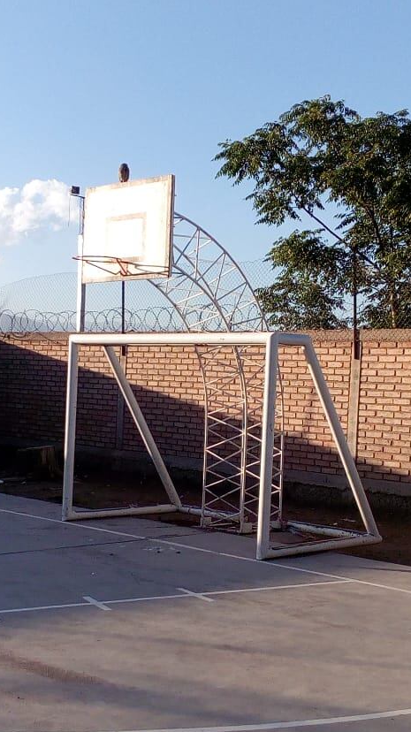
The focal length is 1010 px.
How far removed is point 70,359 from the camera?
12.3 m

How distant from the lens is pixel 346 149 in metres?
19.1

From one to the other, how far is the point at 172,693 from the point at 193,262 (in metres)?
6.78

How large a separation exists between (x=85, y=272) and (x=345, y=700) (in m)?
7.83

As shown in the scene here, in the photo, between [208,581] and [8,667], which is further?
[208,581]

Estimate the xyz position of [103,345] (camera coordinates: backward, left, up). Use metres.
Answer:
(-12.60, 1.27, 0.26)

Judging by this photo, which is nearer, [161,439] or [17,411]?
[161,439]

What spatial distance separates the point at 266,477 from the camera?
32.6ft

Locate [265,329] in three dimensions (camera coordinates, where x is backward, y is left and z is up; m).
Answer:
(-11.56, -0.69, 0.42)

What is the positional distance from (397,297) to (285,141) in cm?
473

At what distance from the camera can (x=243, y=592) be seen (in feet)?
29.0

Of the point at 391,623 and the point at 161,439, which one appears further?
the point at 161,439

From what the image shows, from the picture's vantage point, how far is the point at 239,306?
1236 centimetres

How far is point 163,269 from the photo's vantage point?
1166cm

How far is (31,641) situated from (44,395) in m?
12.6

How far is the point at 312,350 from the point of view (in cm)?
1079

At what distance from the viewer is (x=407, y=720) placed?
18.2 ft

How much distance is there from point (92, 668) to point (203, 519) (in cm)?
619

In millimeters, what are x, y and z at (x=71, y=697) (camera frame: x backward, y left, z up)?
(-5763, 774, -1911)

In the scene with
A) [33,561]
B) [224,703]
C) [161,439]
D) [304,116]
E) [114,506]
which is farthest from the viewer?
[304,116]

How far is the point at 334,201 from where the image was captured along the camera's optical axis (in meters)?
18.9

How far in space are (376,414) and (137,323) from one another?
191 inches

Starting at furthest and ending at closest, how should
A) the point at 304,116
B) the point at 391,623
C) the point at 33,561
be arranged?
the point at 304,116
the point at 33,561
the point at 391,623
